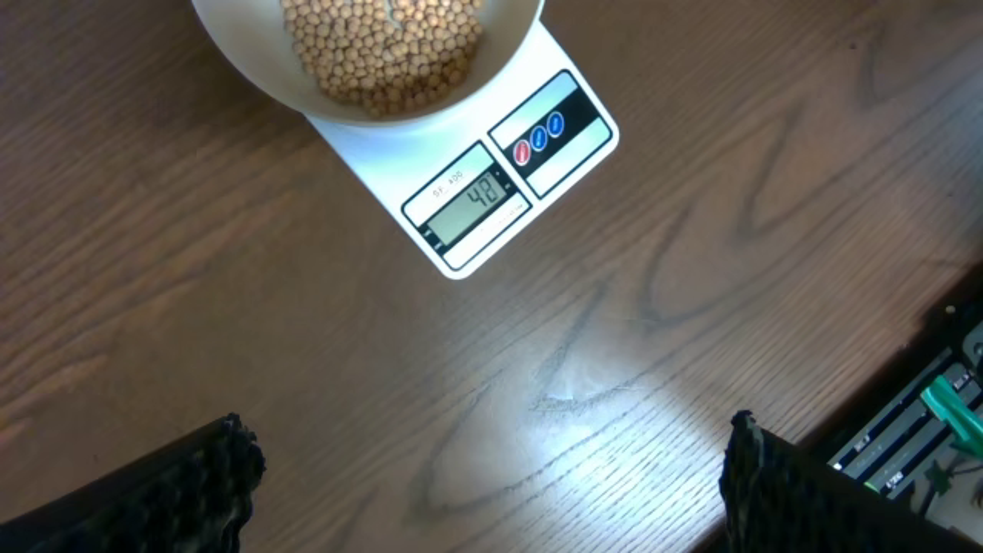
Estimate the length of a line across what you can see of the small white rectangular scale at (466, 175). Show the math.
Real span ≈ 15.1 cm
Edge pixels: (383, 203), (561, 48)
Span in the image = √((561 − 383)² + (203 − 48)²) = 236 px
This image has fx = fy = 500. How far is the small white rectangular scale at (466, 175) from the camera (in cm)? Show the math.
Depth = focal length × real span ÷ span in the image = 500 × 15.1 ÷ 236 = 32.0 cm
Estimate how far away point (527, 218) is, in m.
0.326
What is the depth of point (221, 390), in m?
0.323
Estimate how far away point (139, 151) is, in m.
0.312
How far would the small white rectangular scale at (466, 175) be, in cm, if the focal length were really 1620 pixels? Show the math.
Depth = focal length × real span ÷ span in the image = 1620 × 15.1 ÷ 236 = 103.7 cm
